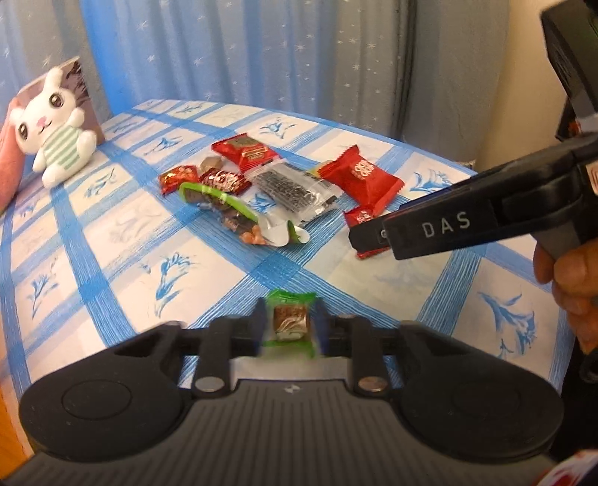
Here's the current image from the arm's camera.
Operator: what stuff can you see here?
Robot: wrapped snacks and candies, a plush toy, a checked tablecloth, curtains, a black gripper, a black arm marked das, and part of a hand
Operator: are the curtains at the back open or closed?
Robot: they look closed, hanging across the back of the scene.
Operator: The point at (239, 87) is less than 100 cm from camera, true?
Robot: yes
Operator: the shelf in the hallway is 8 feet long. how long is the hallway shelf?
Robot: the hallway shelf is 8 feet long.
Operator: Does the blue-checked tablecloth seen at (111, 232) or the small green-wrapped candy seen at (289, 322) sit farther from the camera? Tell me briefly.
Robot: The blue-checked tablecloth is the more distant one.
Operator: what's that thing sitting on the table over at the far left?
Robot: it's a white plush bunny with a green striped belly.
